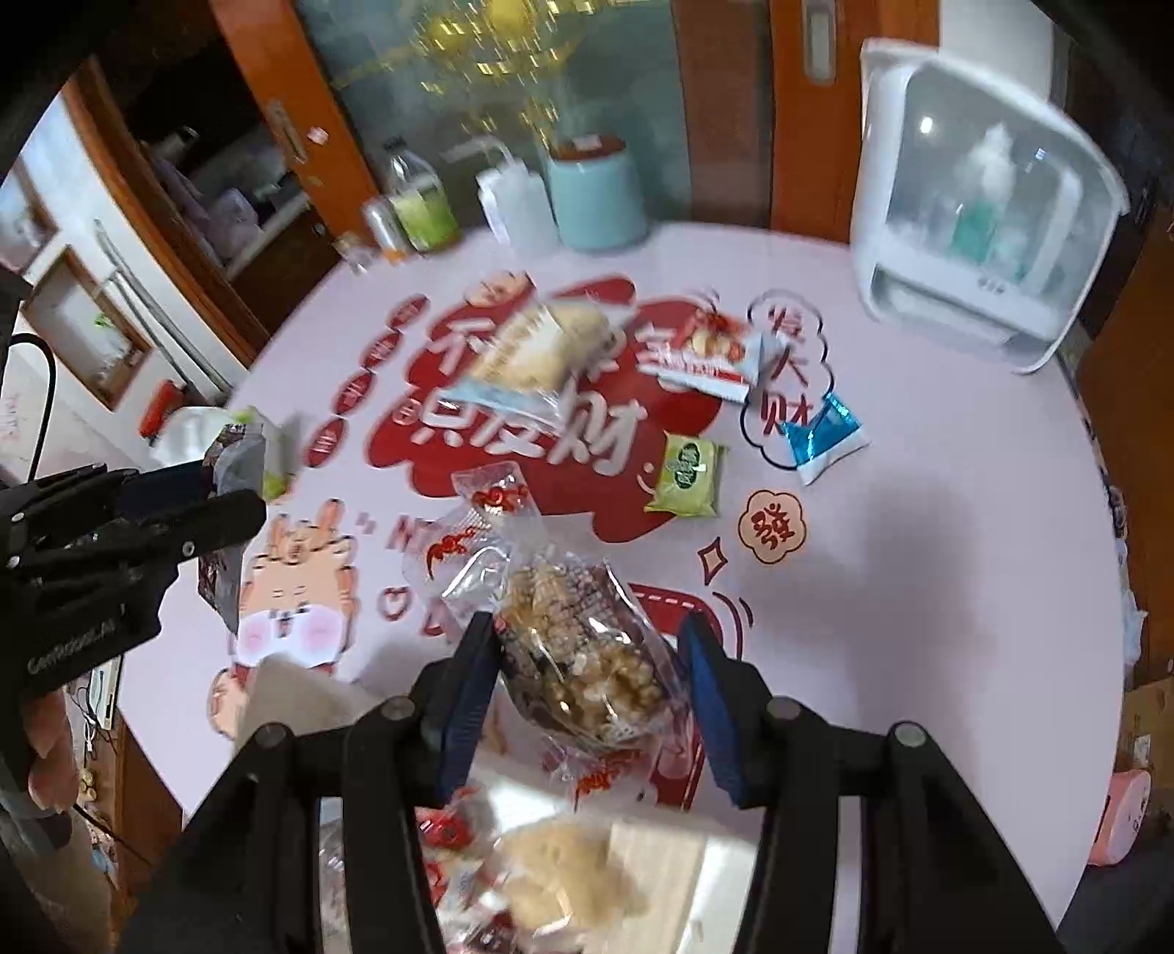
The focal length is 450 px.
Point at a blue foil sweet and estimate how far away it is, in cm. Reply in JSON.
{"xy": [821, 436], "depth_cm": 29.5}
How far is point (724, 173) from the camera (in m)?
0.447
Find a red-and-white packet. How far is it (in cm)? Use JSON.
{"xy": [704, 352], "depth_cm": 31.6}
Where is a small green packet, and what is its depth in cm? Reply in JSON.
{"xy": [686, 473], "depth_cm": 31.0}
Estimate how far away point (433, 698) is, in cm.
8.2
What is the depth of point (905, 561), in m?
0.264
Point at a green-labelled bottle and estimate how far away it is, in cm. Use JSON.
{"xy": [417, 201], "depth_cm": 46.9}
